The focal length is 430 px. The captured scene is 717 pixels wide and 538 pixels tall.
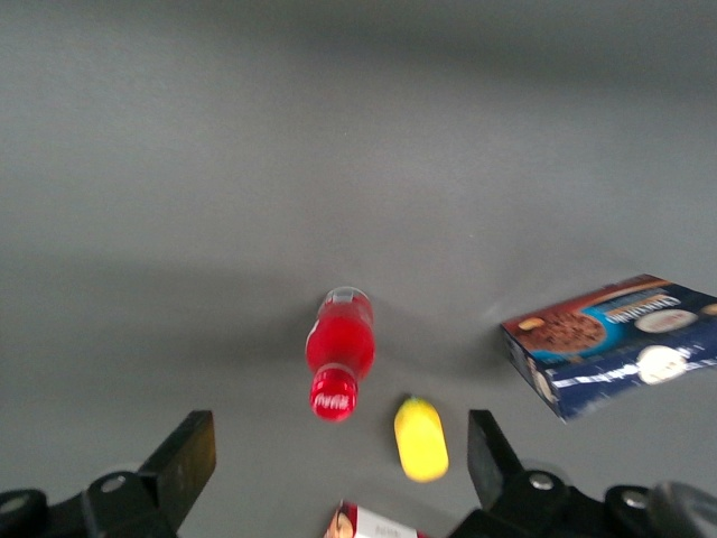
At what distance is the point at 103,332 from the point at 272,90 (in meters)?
0.27

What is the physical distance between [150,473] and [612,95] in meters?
0.43

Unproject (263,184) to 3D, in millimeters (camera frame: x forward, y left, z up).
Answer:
(380, 88, 75)

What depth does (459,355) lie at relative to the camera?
1.355 ft

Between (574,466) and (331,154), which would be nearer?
(331,154)

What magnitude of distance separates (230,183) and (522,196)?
0.26 m

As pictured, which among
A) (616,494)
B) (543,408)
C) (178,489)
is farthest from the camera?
(543,408)

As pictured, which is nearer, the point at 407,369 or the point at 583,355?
the point at 583,355

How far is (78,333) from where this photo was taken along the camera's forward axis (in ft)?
1.33

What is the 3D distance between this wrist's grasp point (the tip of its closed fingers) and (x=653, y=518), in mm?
98

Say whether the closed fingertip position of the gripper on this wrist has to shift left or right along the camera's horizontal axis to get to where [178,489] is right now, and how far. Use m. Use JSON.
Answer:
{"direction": "left", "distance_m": 0.040}

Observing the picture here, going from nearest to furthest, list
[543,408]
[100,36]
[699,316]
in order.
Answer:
[699,316] → [100,36] → [543,408]

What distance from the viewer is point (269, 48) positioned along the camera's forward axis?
1.185 feet

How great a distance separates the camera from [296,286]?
397 millimetres

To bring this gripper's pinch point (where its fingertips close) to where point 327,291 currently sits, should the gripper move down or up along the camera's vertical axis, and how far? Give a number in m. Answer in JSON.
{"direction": "up", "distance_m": 0.033}

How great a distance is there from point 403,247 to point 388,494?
9.95 inches

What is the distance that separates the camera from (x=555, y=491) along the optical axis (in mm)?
90

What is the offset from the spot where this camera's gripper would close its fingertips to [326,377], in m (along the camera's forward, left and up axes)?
(0.085, 0.011, -0.006)

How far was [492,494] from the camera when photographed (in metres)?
0.11

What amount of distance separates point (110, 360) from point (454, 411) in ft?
1.10

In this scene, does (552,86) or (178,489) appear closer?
(178,489)

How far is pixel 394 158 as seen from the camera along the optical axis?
37.9 centimetres

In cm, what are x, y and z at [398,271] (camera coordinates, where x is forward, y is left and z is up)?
(39.6, -3.2, -0.2)

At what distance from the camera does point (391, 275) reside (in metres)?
0.40

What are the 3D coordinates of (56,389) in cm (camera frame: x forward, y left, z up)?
(41.6, 29.9, -11.7)

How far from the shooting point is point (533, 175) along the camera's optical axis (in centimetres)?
38.5

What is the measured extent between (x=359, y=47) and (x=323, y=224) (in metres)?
0.15
